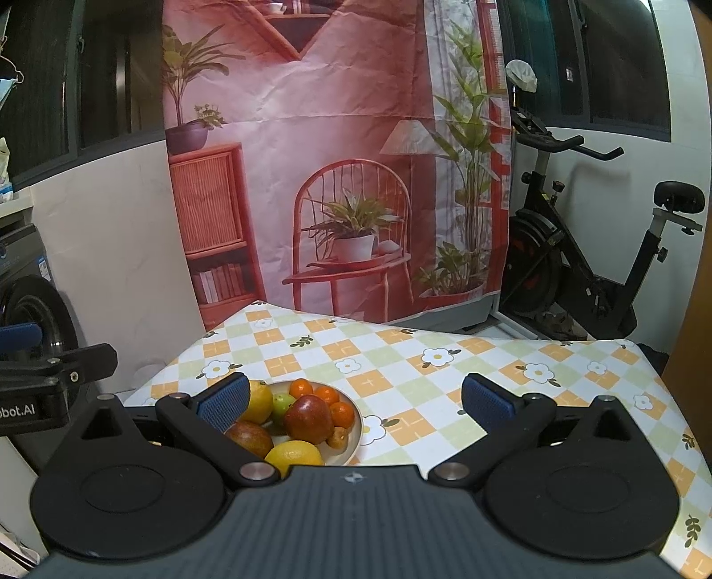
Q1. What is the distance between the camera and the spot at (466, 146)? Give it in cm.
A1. 109 cm from the camera.

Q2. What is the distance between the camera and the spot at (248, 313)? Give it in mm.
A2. 750 mm, roughly.

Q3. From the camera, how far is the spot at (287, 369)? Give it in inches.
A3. It's about 22 in away.

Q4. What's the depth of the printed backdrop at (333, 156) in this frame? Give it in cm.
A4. Looks like 93 cm.

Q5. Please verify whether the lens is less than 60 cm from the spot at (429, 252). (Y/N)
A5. N

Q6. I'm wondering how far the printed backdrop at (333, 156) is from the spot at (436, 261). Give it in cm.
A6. About 55 cm.

